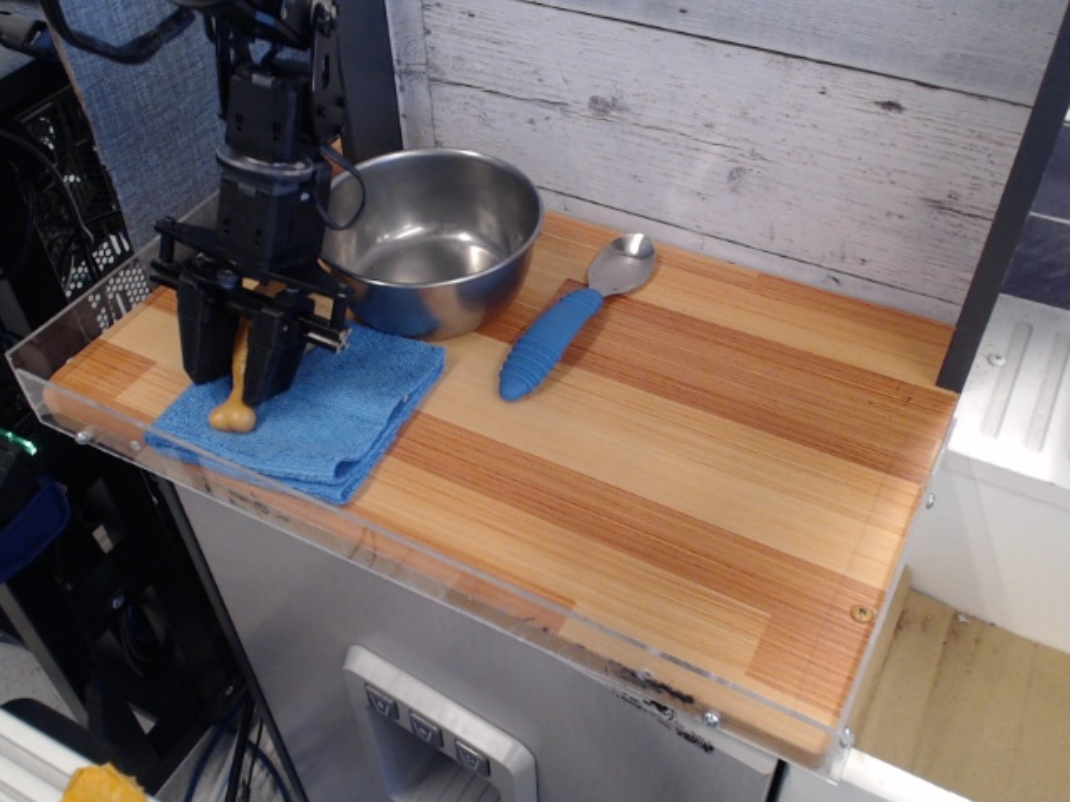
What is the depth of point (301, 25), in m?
0.391
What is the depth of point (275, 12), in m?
0.375
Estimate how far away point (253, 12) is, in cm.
36.4
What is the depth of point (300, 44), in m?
0.400
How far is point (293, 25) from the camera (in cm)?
38.5
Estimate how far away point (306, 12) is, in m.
0.392
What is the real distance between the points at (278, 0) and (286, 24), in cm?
0.9
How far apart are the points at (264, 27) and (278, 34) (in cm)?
0.7
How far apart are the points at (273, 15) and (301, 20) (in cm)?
2.2
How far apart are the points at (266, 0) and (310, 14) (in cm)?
2.4
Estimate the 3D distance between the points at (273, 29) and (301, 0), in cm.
1.5
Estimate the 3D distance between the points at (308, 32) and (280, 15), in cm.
2.9
